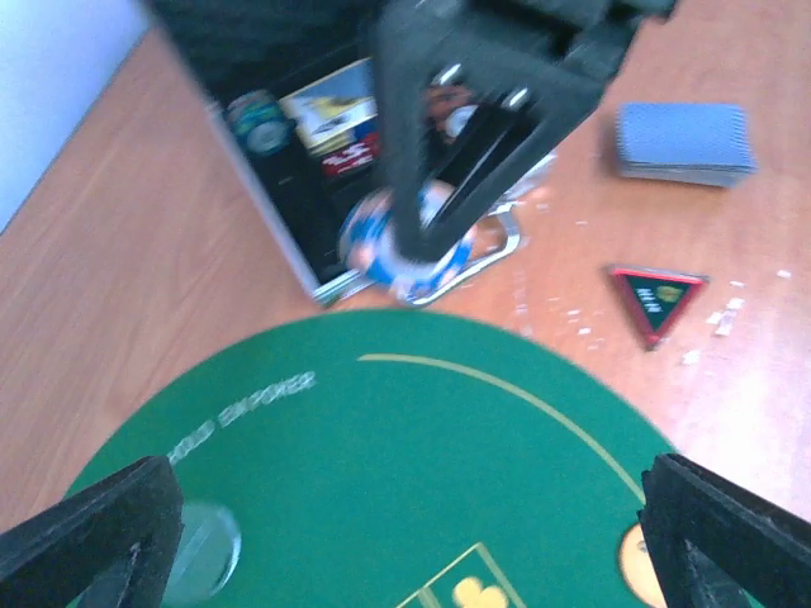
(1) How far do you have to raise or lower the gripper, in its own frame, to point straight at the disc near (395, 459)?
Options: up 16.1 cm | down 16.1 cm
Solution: down 16.1 cm
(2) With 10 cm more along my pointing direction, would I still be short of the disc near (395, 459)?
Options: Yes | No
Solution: Yes
